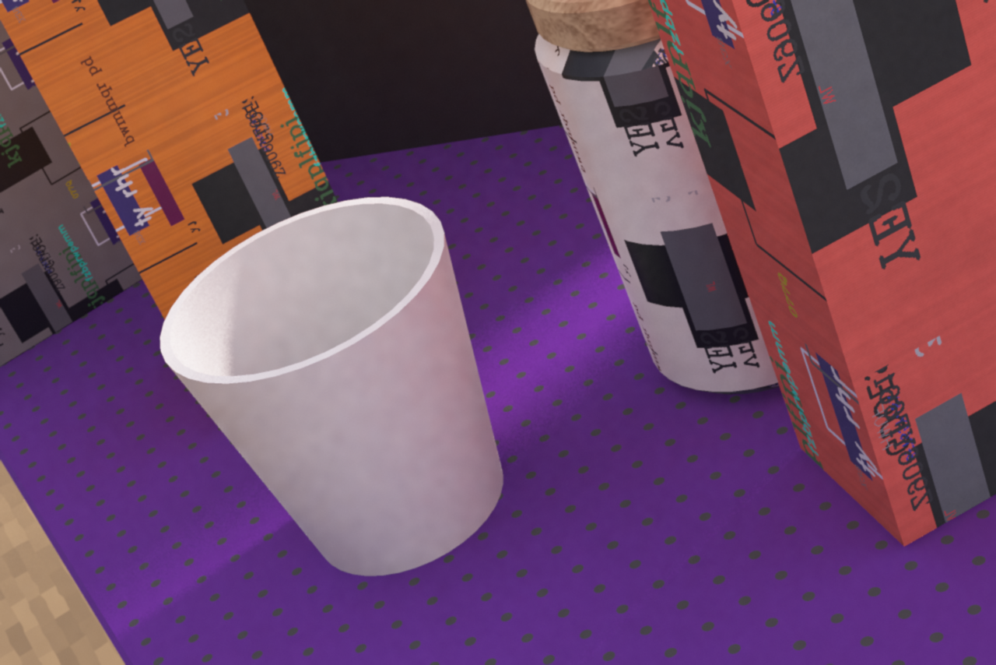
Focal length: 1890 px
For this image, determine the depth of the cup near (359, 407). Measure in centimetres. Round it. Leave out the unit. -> 51
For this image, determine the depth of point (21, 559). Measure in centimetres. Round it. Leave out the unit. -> 181
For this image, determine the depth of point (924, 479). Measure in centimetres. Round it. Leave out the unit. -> 48
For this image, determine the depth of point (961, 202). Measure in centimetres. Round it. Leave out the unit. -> 45
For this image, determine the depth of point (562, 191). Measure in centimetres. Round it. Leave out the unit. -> 70
